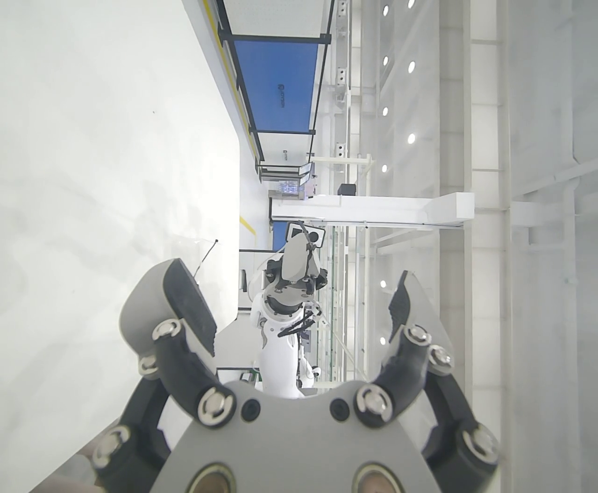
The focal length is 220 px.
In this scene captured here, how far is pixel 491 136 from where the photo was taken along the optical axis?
2925 mm

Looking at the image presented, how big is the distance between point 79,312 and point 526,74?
4502 mm

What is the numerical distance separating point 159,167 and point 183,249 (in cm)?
12.7

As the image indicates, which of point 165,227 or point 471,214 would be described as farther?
point 471,214

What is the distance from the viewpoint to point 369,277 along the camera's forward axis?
5.314m

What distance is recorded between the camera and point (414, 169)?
421.8cm

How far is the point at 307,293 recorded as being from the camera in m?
0.304

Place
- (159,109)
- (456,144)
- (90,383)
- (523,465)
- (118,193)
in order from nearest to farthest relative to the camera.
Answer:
(90,383) → (118,193) → (159,109) → (523,465) → (456,144)

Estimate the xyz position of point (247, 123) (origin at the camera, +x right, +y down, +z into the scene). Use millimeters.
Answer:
(-647, -1821, 2785)

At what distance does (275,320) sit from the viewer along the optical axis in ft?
1.192

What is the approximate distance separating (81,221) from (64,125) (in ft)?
0.247

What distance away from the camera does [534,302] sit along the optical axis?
236.7 cm

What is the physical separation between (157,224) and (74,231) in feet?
0.366

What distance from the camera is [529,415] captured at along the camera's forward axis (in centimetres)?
230.9

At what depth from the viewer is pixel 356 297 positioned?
5.068 meters

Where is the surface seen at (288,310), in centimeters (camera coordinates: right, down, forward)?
(-1.3, 8.3, 34.7)

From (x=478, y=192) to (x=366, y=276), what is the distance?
2692 mm

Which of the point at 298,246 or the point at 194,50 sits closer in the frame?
the point at 298,246

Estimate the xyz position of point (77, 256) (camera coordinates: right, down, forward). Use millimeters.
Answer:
(-187, -4, 177)

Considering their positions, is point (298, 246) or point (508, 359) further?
point (508, 359)

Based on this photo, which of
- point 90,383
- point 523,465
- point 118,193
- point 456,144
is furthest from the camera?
point 456,144

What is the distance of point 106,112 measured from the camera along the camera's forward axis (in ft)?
0.657

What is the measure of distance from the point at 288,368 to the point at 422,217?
379.3 cm
